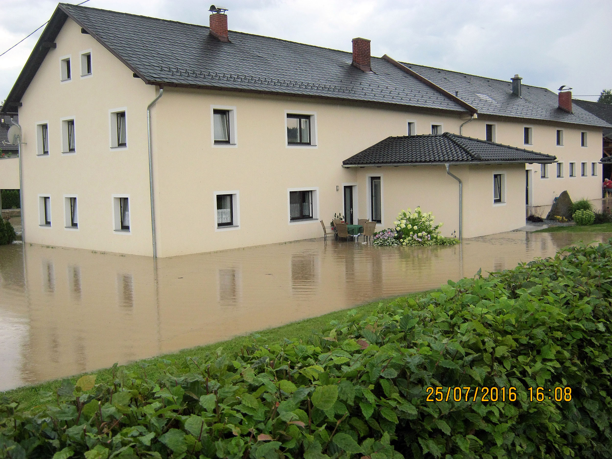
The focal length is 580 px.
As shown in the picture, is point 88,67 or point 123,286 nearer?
point 123,286

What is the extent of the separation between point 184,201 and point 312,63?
966 cm

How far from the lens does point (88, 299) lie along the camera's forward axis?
38.4ft

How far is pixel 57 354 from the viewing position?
781cm

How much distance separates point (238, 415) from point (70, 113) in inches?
802

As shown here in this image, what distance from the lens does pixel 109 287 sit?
13.0m

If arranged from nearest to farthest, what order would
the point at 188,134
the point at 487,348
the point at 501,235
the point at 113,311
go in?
1. the point at 487,348
2. the point at 113,311
3. the point at 188,134
4. the point at 501,235

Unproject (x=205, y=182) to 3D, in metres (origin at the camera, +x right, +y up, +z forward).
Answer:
(-3.10, 1.43, 17.91)

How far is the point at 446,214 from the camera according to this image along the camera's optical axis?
2045 cm

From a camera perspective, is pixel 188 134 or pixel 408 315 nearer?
pixel 408 315

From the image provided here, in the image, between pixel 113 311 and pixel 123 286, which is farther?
pixel 123 286

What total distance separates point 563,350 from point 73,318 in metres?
8.68

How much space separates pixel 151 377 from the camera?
19.6 feet

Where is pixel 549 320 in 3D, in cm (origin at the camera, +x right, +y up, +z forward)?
(145, -54, 348)

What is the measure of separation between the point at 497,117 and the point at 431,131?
5.38 metres

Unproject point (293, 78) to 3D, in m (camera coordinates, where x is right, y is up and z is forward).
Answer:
(-0.44, 5.37, 20.83)

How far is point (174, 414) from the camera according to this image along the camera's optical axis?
2439 mm

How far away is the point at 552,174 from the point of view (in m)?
34.4

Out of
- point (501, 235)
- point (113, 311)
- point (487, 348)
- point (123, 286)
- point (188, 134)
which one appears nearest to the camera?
point (487, 348)

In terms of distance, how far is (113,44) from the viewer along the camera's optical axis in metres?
17.3

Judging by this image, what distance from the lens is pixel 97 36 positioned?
57.5 ft

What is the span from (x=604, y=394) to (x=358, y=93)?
66.0ft

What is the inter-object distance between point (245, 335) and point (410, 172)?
14214 mm
